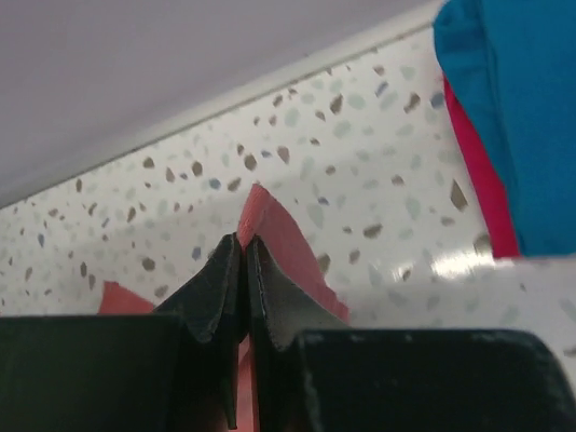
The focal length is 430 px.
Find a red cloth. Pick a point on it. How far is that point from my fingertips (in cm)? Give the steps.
Where the fingertips would meet: pixel (244, 245), depth ~ 14.9 cm
Red cloth: pixel (490, 188), depth ~ 32.8 cm
Ahead = object depth - fingertip depth = 32.8 - 14.9 = 17.9 cm
Right of the fingertips ~ 19.0 cm
Down from the fingertips ~ -2.3 cm
Distance = sqrt(ahead**2 + right**2 + down**2) = sqrt(17.9**2 + 19.0**2 + (-2.3)**2) = 26.2 cm
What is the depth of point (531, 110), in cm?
28.4
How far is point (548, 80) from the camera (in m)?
0.283
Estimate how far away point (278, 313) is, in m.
0.079
